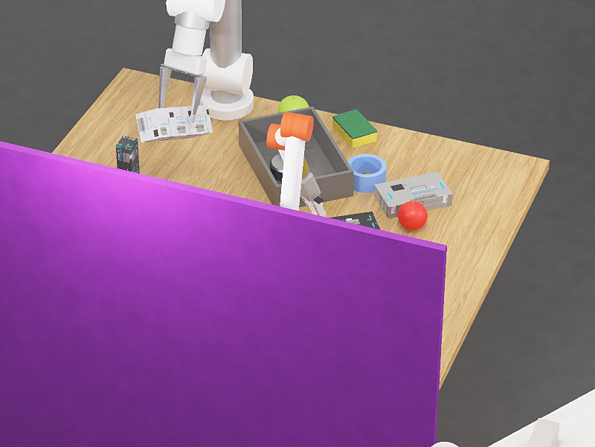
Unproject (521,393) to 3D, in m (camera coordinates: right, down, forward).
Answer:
(0.614, 0.466, 5.532)

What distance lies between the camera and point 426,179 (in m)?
4.968

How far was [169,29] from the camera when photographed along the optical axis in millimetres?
7031

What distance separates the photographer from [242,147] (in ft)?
16.780

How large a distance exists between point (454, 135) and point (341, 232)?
2.360m

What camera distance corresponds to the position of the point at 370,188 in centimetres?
497.8

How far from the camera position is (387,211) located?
16.047 ft

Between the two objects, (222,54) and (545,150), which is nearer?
(222,54)

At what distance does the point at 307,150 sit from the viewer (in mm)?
5124

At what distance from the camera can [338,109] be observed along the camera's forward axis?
6.634 meters

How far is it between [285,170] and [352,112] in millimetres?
874

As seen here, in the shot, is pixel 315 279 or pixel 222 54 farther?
pixel 222 54

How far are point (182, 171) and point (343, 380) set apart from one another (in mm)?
859

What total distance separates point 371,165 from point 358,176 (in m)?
0.090

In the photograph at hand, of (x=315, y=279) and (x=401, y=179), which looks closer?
(x=315, y=279)

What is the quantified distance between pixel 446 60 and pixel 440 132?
43.3 centimetres

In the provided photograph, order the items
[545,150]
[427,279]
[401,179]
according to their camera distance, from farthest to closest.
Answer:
1. [545,150]
2. [401,179]
3. [427,279]

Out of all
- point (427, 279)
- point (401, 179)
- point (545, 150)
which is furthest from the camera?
point (545, 150)

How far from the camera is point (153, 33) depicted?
22.993 feet

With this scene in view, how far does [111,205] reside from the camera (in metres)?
4.414

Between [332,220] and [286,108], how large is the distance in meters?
0.992

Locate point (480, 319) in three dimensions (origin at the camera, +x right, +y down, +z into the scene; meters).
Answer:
(0.525, 0.274, 5.784)

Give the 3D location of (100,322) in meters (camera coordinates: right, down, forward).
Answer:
(-0.454, 0.226, 4.638)
